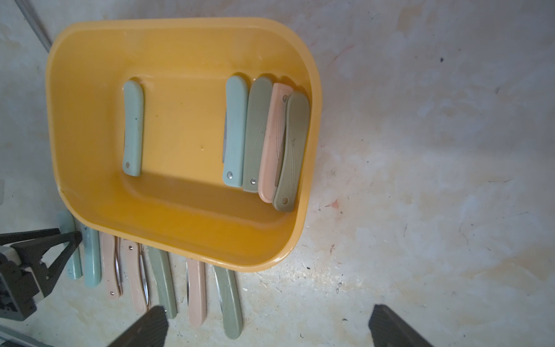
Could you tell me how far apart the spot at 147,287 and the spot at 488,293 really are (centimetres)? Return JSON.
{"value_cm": 36.2}
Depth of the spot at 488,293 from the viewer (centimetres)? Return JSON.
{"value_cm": 17.7}
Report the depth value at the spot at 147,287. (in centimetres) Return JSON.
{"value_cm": 26.4}
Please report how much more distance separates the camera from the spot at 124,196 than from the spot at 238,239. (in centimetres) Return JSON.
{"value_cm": 3.4}
